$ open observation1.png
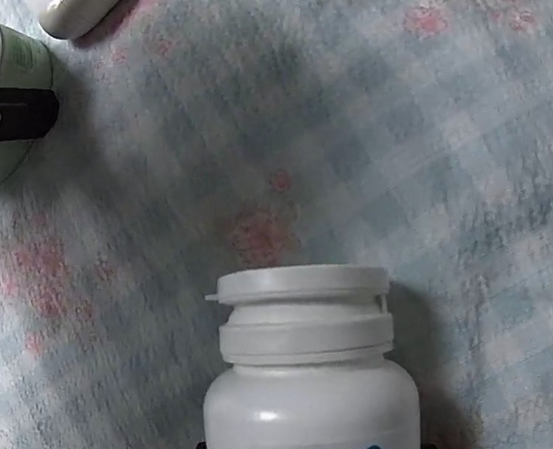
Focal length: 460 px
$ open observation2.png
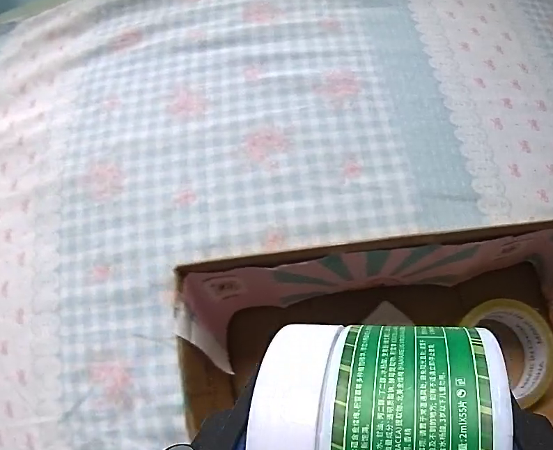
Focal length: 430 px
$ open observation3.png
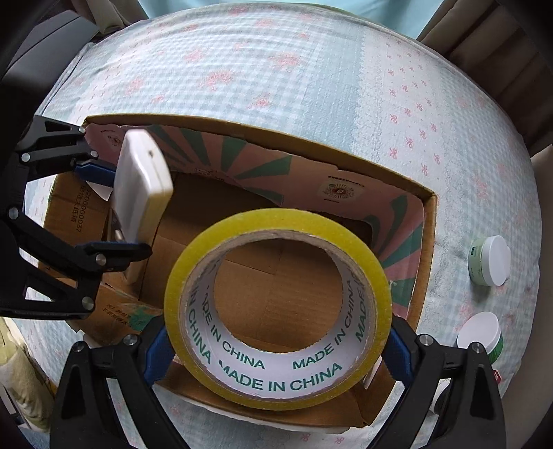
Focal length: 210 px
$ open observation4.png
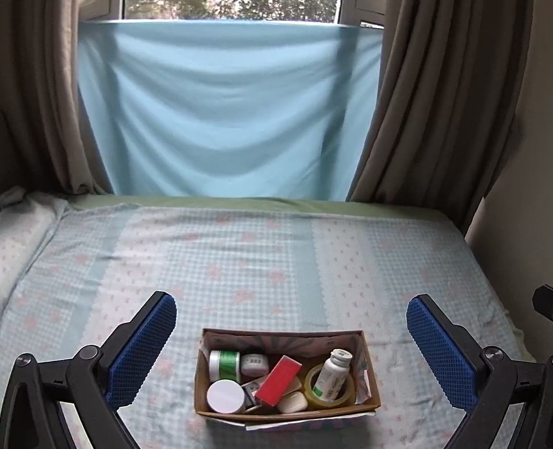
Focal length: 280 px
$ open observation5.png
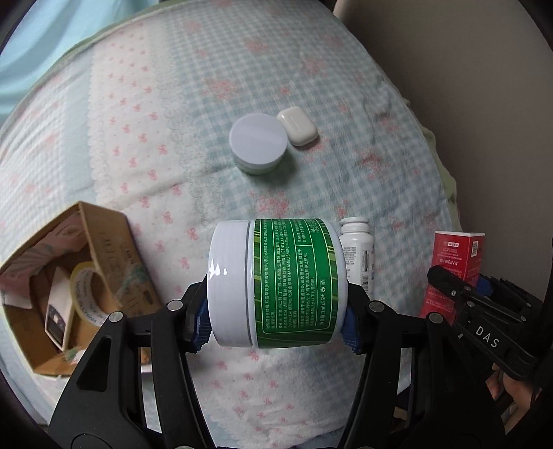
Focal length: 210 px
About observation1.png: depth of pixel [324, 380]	0.08 m
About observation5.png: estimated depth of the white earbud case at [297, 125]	0.28 m
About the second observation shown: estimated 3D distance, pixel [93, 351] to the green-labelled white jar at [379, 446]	0.38 m
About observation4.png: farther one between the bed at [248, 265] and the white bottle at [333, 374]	the bed
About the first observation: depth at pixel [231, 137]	0.12 m
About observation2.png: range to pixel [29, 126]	0.52 m
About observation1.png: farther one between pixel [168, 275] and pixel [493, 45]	pixel [168, 275]
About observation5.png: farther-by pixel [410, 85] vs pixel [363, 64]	0.10 m
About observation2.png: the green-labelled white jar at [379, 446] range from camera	0.08 m
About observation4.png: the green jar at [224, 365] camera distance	0.47 m
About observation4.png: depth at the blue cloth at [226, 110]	0.95 m
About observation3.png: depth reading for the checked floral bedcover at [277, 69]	0.23 m
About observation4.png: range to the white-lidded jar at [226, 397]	0.42 m
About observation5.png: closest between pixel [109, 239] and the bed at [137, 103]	pixel [109, 239]
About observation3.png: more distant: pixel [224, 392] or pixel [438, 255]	pixel [438, 255]
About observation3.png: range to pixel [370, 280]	0.07 m
